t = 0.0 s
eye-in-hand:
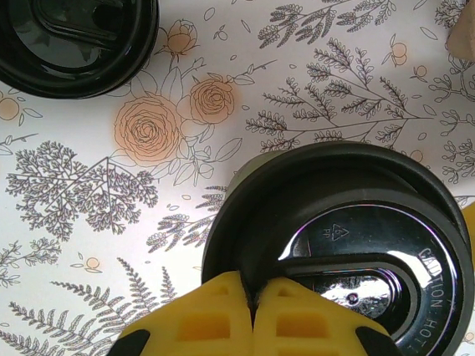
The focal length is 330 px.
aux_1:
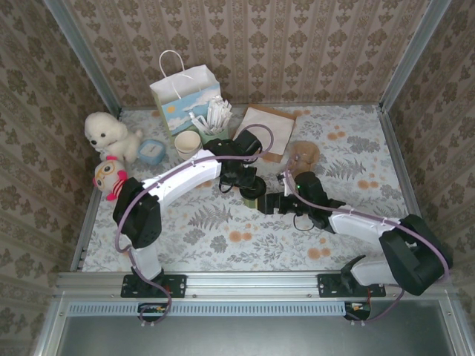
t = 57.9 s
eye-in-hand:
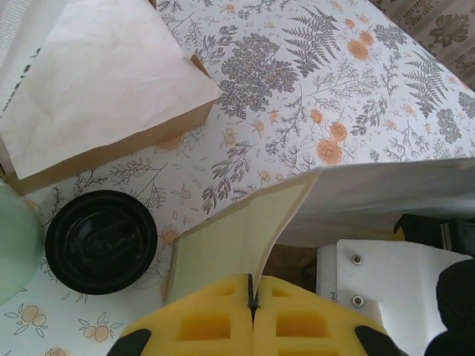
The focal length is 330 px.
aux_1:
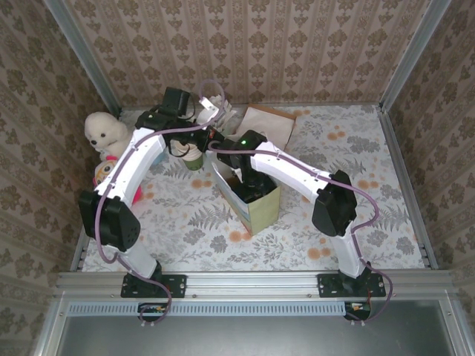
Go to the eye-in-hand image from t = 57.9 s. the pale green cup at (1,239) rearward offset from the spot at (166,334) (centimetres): 14
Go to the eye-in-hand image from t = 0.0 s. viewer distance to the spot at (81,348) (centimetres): 22
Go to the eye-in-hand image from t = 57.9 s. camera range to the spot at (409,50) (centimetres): 58
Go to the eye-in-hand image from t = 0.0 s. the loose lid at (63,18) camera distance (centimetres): 16
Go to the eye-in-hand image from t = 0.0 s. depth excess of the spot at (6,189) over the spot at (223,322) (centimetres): 13
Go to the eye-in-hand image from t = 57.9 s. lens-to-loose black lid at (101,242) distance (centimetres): 30
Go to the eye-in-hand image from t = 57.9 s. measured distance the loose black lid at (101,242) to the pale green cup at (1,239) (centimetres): 10
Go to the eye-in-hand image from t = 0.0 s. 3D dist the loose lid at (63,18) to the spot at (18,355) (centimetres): 21
